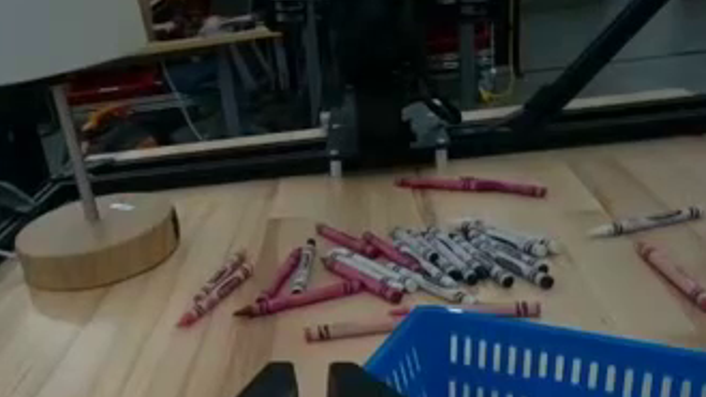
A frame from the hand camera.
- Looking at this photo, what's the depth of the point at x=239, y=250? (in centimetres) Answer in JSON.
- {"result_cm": 58.0}
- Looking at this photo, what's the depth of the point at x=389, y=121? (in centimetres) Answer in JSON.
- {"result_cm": 72.8}
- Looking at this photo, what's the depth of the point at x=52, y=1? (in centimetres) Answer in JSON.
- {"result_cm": 47.7}
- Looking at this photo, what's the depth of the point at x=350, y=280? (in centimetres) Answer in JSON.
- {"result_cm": 50.2}
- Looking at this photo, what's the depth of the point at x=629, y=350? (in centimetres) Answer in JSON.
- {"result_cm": 30.1}
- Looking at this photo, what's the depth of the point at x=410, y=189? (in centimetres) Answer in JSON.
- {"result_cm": 67.3}
